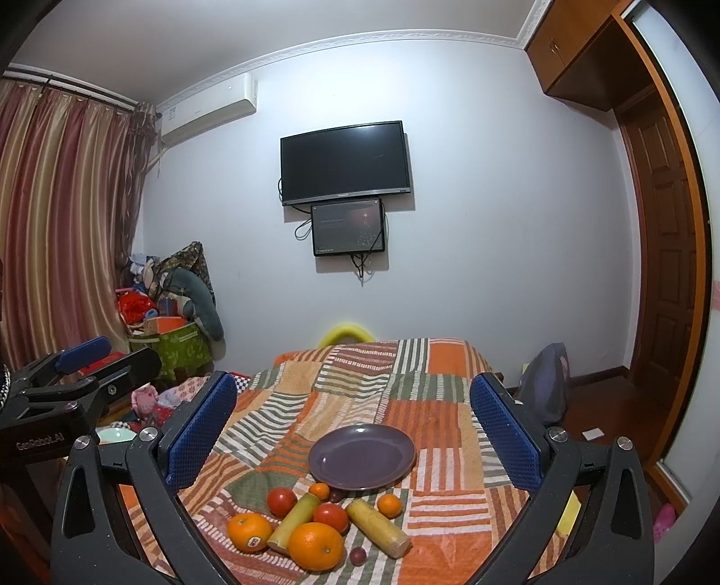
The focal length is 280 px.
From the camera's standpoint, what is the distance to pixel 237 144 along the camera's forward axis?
1.543m

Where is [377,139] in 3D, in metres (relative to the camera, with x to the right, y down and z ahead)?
(0.141, -0.866, 1.340)

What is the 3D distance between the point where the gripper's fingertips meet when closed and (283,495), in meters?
0.328

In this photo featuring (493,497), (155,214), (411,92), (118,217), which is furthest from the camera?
(155,214)

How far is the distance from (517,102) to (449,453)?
192.0cm

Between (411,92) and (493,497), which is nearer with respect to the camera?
(493,497)

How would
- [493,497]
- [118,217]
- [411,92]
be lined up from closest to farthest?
[493,497], [411,92], [118,217]

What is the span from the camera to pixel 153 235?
1.754 metres

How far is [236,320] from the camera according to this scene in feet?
5.636

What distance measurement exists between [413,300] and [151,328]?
60.58 inches

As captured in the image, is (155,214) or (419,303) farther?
(155,214)

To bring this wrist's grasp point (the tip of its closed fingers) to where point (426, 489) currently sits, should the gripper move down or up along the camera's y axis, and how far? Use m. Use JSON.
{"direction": "down", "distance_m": 0.262}

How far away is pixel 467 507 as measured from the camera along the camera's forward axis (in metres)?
0.287

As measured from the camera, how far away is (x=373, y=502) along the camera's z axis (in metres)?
0.331

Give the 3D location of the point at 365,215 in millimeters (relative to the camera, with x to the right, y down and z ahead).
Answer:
(71, -435, 1413)

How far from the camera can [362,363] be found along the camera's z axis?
2.638 feet

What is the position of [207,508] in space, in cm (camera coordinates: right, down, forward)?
(-21.3, 31.0, 28.0)

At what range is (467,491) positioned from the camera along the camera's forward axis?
325 mm

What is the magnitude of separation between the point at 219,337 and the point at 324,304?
0.750m

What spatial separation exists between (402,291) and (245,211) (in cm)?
108.3

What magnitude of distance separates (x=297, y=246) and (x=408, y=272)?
25.62 inches

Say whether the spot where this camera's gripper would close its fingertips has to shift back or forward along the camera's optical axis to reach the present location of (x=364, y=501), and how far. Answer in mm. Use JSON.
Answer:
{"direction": "forward", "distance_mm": 179}

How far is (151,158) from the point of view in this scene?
1671 millimetres

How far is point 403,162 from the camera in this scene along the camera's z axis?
1.341 m

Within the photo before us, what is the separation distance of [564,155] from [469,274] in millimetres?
1079

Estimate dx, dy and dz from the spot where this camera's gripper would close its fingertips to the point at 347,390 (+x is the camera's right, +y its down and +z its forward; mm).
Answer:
(-13, 205, 577)
